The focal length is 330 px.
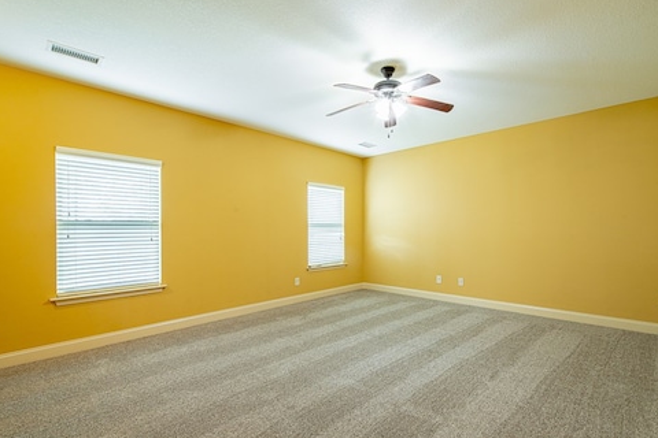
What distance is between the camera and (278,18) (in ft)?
8.02

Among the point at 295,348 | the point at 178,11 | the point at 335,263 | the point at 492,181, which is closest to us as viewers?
the point at 178,11

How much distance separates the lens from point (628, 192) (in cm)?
351

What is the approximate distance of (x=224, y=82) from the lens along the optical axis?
11.6 feet

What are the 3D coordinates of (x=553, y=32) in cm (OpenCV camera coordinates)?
(170, -140, 233)

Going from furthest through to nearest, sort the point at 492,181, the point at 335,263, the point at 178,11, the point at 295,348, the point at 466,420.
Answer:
the point at 335,263, the point at 492,181, the point at 295,348, the point at 178,11, the point at 466,420

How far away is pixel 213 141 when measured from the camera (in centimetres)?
464

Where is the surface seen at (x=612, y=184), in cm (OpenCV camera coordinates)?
(348, -42, 364)

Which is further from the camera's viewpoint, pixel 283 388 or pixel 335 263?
pixel 335 263

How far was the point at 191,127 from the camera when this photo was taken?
4.46 meters

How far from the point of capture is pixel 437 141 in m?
5.41

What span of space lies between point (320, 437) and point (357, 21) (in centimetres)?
274

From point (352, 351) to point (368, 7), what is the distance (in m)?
2.91

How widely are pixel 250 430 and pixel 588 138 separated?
15.7ft

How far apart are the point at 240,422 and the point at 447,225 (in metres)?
4.23

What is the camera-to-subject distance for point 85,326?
12.0 ft

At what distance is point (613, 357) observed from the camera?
2713mm

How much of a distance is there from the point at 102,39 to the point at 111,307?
8.53 feet

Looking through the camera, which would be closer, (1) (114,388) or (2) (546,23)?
(2) (546,23)

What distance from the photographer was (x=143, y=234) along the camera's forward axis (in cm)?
406

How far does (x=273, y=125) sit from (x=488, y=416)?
427cm

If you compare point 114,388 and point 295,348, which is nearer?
point 114,388

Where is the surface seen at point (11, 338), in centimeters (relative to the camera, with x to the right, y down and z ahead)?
(-282, 110, 332)
